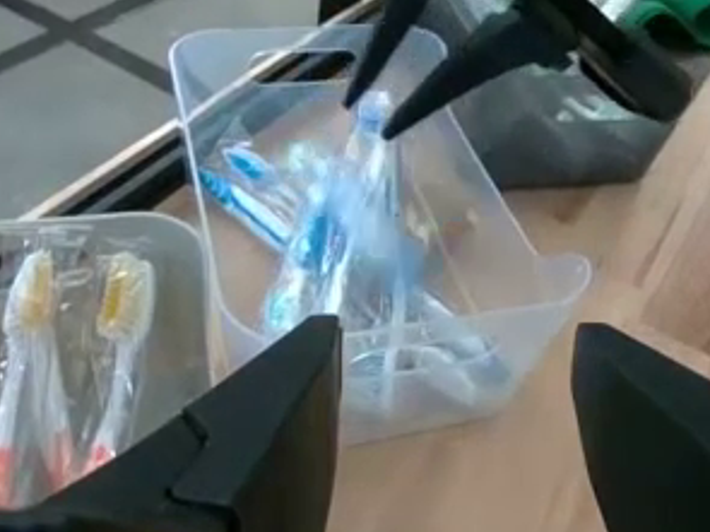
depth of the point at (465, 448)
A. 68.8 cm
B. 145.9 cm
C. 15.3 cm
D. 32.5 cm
D.
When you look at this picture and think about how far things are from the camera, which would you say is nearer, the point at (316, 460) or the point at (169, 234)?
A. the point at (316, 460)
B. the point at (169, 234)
A.
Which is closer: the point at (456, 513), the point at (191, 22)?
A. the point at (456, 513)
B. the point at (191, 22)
A.
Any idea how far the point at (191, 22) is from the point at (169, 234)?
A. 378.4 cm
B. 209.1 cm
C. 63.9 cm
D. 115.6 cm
B.
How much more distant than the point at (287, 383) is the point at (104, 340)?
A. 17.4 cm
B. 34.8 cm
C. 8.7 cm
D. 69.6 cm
A.
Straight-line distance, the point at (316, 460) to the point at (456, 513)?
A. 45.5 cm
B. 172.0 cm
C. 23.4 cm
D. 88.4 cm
C.
